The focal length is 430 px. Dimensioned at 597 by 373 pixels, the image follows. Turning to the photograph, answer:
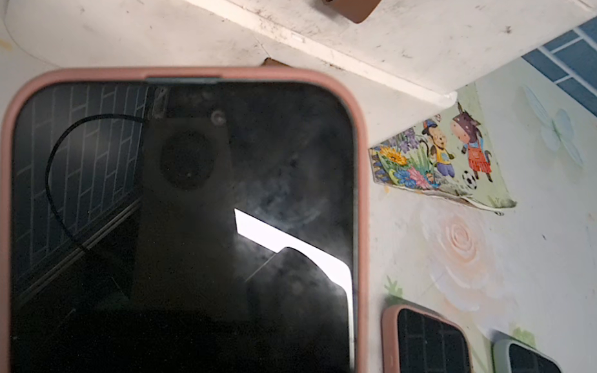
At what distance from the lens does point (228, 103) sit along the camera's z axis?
0.083 metres

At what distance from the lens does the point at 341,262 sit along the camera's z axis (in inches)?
3.52

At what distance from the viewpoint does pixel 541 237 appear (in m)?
0.512

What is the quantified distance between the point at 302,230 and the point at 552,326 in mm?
445

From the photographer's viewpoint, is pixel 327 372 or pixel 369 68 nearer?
pixel 327 372

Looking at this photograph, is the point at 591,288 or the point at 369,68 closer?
the point at 369,68

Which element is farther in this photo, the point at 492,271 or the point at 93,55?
the point at 492,271

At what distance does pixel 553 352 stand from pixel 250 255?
440 millimetres

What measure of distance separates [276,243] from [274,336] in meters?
0.016

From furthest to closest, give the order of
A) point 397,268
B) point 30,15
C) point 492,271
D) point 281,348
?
1. point 492,271
2. point 397,268
3. point 30,15
4. point 281,348

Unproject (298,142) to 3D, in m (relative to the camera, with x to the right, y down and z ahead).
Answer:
(-0.001, -0.008, 0.087)

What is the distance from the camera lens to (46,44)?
19.1cm

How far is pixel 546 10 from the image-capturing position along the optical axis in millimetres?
242

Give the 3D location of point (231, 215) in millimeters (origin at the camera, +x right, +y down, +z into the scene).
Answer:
(-14, 5, 83)

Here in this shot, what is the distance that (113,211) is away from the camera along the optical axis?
7.6 cm

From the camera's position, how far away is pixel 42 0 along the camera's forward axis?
16.9 centimetres

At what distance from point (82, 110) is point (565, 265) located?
542mm

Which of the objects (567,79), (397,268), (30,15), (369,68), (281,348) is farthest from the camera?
(567,79)

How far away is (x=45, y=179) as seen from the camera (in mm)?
72

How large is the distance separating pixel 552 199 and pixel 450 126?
0.571 feet

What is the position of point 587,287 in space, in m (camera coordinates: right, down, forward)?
(0.276, 0.091, 0.543)

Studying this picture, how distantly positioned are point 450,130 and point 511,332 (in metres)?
0.164

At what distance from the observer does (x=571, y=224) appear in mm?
571
